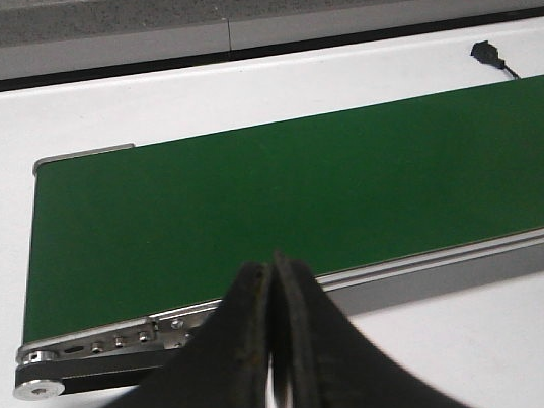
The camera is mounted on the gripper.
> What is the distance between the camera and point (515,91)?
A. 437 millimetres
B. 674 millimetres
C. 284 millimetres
A
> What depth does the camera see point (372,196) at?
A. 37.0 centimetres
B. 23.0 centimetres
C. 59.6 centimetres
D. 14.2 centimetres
A
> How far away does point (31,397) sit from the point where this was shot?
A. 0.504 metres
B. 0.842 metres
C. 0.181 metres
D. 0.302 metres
D
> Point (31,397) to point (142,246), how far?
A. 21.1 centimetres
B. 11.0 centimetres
B
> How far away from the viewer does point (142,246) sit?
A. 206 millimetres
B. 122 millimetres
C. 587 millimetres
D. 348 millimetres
D
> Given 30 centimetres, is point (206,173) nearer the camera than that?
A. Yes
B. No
B
